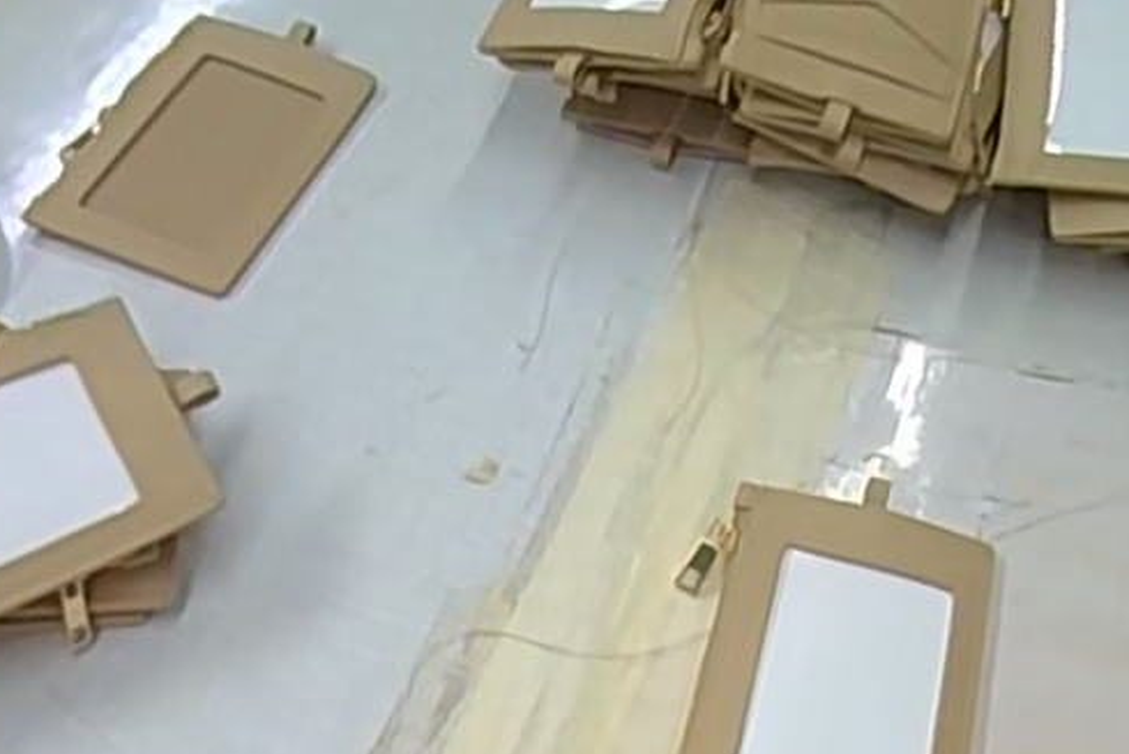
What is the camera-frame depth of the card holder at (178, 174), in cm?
48.9
